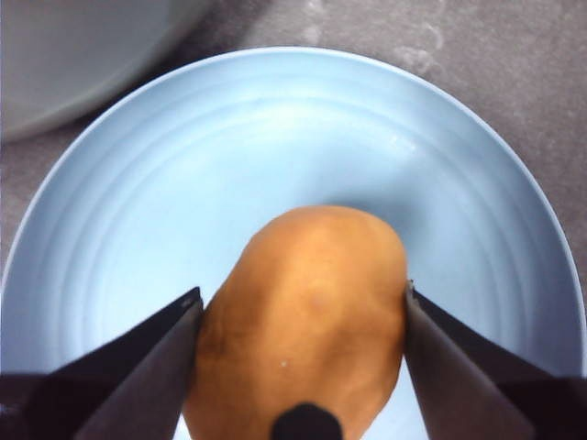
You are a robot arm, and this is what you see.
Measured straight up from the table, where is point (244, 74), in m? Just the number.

0.02

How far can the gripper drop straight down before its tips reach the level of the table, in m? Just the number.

0.03

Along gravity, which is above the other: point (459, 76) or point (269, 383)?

point (269, 383)

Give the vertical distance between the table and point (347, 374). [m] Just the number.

0.06

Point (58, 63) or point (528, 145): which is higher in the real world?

point (58, 63)

